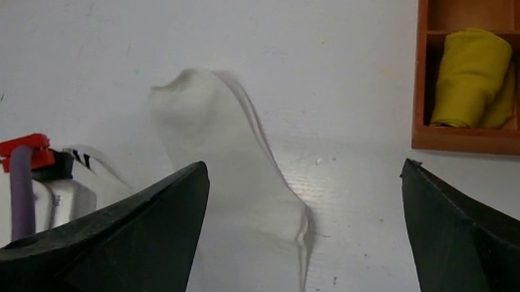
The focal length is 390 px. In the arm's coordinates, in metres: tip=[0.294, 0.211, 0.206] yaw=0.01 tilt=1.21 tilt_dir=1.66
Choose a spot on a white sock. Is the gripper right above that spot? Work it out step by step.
White sock: pixel (252, 250)
Going straight down, the gripper lands at: (362, 219)
Offset right in the picture ~ -0.096 m
Offset up in the picture ~ -0.026 m
Picture right, in the arm's axes = (cos(yaw), sin(yaw)) = (cos(0.01), sin(0.01)) = (1.000, 0.010)
Picture up, in the arm's axes = (-sin(yaw), cos(yaw)) = (-0.010, 1.000)
Move = offset right * picture right + offset up * picture up = -0.096 * (1.000, 0.010) + (-0.026) * (-0.010, 1.000) = (-0.096, -0.027) m
Goal = tip + move = (0.294, 0.211) + (-0.096, -0.027) = (0.198, 0.184) m
Length of the move = sqrt((-0.096)**2 + (-0.027)**2) = 0.100 m
Lined up (within 0.02 m)? 0.100 >= 0.02, so no
